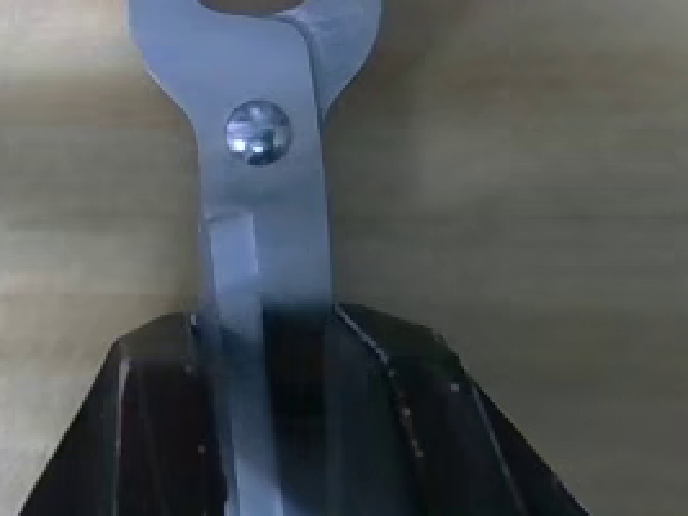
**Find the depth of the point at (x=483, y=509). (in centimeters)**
Roughly 7.3cm.

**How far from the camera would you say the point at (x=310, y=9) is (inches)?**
Roughly 4.2in.

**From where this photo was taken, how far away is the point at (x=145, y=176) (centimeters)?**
Roughly 11.4cm.

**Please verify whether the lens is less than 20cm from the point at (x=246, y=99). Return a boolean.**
True

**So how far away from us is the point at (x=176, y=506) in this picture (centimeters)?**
Roughly 7.0cm.

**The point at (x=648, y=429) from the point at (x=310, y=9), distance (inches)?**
Roughly 2.4in.

